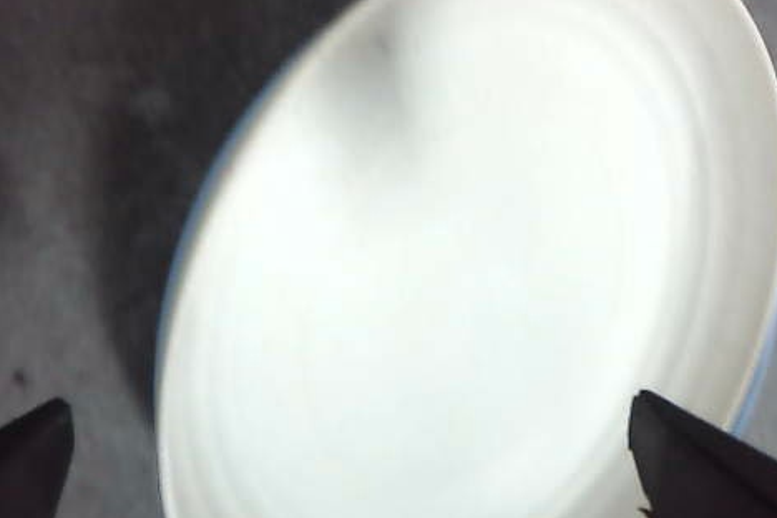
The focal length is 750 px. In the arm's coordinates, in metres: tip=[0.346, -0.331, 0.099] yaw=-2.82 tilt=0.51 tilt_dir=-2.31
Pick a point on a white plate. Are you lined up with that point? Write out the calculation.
White plate: pixel (477, 286)
Spot straight below the gripper: (248, 335)
Gap right in the image ≈ 0.068 m
Gap up in the image ≈ 0.005 m
Image right, in the arm's axes = (cos(yaw), sin(yaw)) = (cos(-2.82), sin(-2.82)) = (-0.949, -0.316)
Image up, in the arm's axes = (-sin(yaw), cos(yaw)) = (0.316, -0.949)
Move = gap right × image right + gap up × image up = 0.068 × (-0.949, -0.316) + 0.005 × (0.316, -0.949) = (-0.063, -0.026) m
Goal = tip + move = (0.346, -0.331) + (-0.063, -0.026) = (0.283, -0.357) m
Length of the move = √((-0.063)² + (-0.026)²) = 0.068 m
Lined up (within 0.02 m)? 0.068 ≥ 0.02, so no
